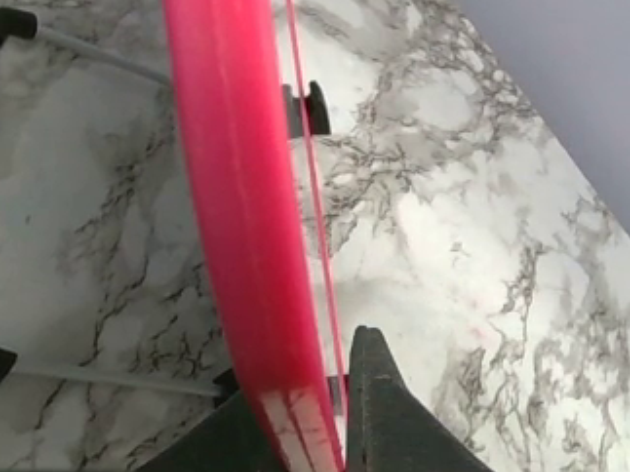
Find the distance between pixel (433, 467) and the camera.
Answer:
8.1 centimetres
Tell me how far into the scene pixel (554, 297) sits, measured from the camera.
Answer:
52.6 centimetres
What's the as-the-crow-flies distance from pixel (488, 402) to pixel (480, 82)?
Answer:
29.4 centimetres
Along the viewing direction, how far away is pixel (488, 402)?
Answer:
41.8 centimetres
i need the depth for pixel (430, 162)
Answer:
49.9 centimetres
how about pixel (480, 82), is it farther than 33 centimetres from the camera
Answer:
yes
